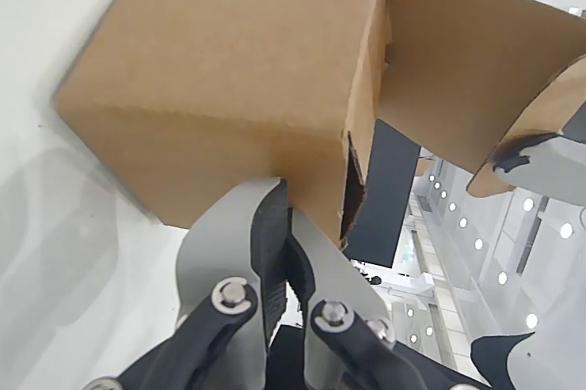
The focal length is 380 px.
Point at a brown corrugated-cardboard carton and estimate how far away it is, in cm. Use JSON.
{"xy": [233, 62], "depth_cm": 10.6}
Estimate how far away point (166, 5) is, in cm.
11.6
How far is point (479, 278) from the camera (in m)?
6.164
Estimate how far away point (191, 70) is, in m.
0.105
